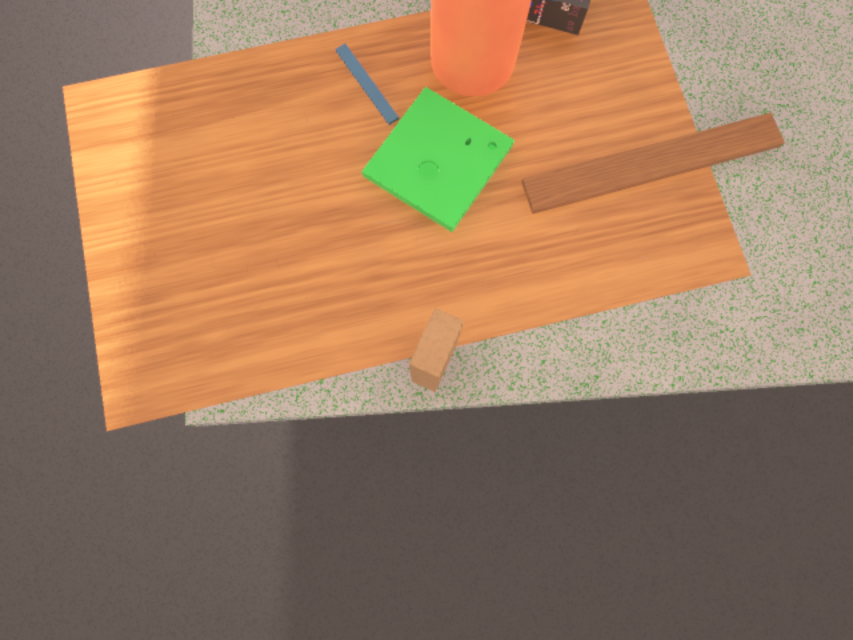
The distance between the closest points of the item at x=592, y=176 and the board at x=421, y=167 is 2.4cm.
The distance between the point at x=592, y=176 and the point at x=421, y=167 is 14.1cm.
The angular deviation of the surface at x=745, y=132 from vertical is 90 deg.
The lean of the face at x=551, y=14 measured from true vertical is 0 deg.
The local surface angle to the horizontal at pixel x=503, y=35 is 89 deg.
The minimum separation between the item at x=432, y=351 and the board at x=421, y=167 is 8.8cm.
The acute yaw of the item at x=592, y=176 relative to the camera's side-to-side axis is 16 deg.
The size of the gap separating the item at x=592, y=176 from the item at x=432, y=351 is 12.9cm.
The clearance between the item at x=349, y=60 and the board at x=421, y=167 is 0.5cm.
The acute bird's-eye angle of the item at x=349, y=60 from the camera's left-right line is 56 deg.
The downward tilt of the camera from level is 77 deg.
